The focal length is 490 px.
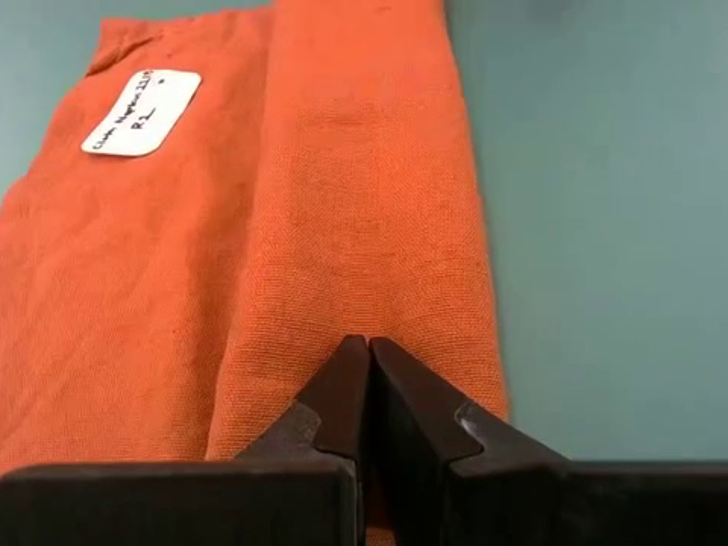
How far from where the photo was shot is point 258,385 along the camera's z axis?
11.2 centimetres

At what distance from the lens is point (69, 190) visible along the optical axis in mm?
158

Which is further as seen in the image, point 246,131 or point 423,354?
point 246,131

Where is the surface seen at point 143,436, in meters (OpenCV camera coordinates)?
(-0.055, 0.041, 0.118)

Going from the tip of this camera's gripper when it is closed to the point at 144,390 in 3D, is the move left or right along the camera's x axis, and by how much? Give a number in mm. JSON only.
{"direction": "left", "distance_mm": 58}

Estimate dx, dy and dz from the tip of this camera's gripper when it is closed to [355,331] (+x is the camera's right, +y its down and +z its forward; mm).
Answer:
(-3, -6, 8)

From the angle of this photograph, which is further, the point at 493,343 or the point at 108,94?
the point at 108,94

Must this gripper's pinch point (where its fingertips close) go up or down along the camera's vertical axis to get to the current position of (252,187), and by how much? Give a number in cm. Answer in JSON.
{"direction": "up", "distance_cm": 4.7}

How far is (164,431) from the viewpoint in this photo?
0.388ft

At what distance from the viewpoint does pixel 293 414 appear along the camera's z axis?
70 millimetres

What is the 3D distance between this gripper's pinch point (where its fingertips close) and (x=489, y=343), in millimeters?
28

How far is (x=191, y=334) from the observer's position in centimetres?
12.8

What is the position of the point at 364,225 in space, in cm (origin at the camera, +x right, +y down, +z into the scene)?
(0.0, -1.3, 13.0)

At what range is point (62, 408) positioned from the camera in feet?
0.398

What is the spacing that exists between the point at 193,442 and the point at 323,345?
4.1cm

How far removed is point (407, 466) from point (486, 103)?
0.403 ft

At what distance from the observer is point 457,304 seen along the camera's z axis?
0.117 meters

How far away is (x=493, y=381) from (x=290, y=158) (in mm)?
80

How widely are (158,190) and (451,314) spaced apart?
101 millimetres

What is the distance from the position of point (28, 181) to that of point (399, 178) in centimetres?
13.0

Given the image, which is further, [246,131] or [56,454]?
[246,131]

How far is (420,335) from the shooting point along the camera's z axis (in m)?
0.116

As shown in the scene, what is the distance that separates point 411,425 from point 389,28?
14.0 cm

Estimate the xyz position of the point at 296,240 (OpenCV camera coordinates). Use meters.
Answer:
(-0.017, -0.008, 0.125)

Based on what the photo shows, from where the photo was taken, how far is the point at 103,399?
0.402 feet
